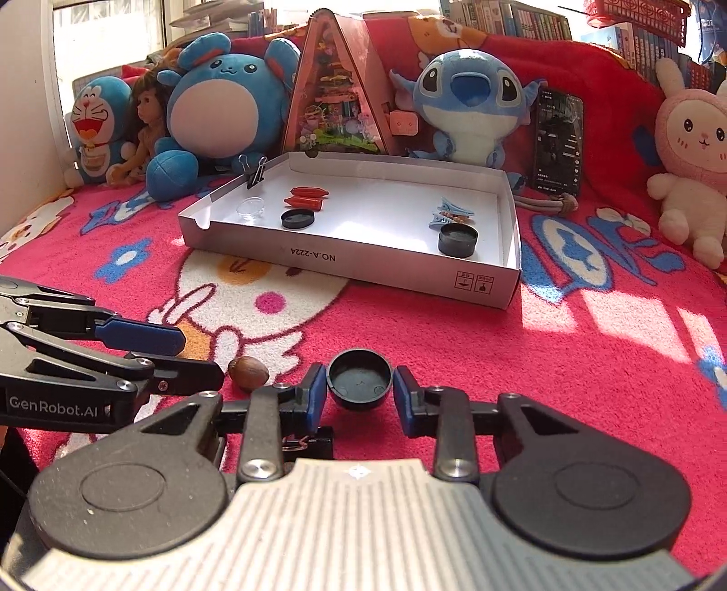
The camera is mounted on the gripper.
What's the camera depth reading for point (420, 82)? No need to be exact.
38 cm
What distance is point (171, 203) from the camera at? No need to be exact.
40 cm
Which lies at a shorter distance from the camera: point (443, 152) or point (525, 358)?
point (525, 358)
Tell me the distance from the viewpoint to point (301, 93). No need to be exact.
42 cm
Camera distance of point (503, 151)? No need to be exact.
40 cm
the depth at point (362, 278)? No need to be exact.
26 cm
